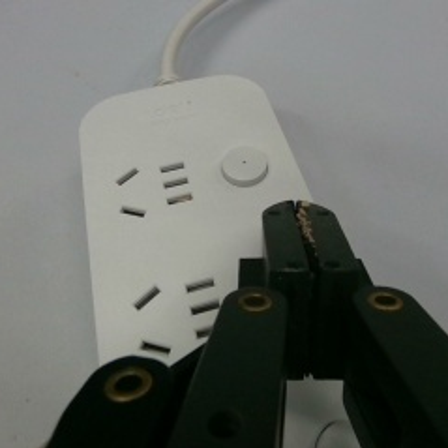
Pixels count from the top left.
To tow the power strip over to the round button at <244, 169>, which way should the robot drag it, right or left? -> Right.
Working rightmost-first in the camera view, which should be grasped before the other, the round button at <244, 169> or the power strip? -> The round button.
